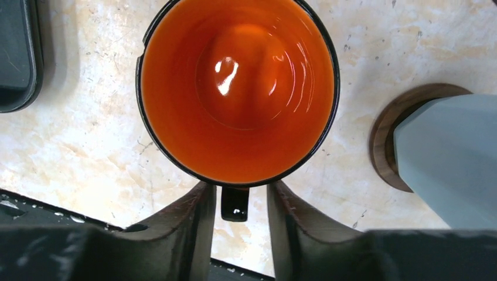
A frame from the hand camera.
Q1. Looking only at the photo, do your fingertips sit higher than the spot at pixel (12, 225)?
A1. Yes.

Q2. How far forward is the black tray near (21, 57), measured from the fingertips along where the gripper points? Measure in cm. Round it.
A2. Approx. 10cm.

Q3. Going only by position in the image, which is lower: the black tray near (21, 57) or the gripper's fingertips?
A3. The gripper's fingertips.

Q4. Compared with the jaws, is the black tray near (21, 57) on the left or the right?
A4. Left.

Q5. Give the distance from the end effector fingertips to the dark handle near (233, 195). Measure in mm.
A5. Approx. 13mm.

